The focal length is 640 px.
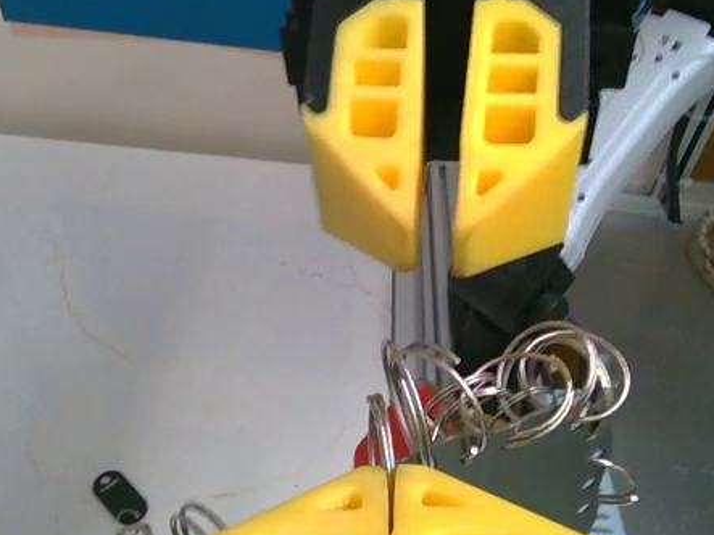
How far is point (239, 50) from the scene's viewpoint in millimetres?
713

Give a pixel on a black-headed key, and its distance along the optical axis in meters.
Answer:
(113,492), 0.449 meters

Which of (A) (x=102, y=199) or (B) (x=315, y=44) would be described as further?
(A) (x=102, y=199)

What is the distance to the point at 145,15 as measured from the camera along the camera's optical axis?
0.694 metres

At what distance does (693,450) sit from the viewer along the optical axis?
1.674 ft

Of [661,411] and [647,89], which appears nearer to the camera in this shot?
[647,89]

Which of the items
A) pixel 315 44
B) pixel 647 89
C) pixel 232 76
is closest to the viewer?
pixel 315 44

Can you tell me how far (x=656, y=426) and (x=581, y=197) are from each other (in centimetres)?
22.4

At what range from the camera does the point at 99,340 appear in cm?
55.1

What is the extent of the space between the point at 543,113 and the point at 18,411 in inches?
19.38

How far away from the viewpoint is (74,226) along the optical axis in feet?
2.150

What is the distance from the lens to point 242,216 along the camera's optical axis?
0.688m

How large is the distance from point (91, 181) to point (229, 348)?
296 mm

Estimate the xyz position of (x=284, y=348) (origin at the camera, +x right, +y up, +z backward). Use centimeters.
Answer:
(-6.3, -7.1, -56.0)

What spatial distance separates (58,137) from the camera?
80.5 cm

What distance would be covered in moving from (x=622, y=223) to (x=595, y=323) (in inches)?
7.25

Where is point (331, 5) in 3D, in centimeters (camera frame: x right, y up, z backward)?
(-0.6, 6.3, -15.3)

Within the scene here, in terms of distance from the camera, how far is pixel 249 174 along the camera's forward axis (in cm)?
74.7
